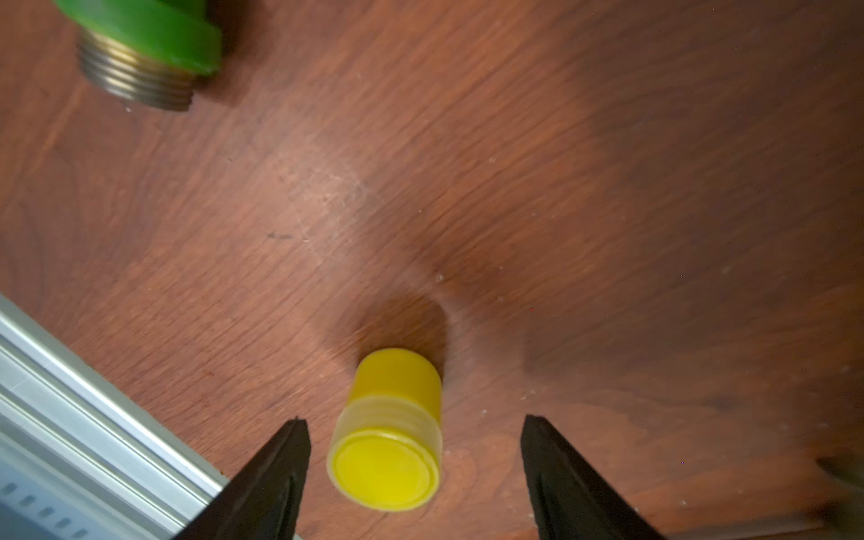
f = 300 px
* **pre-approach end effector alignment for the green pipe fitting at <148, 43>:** 5.4 cm left / 9.8 cm up
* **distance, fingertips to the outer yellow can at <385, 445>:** 1.3 cm
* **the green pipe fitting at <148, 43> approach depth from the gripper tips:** 0.9 cm
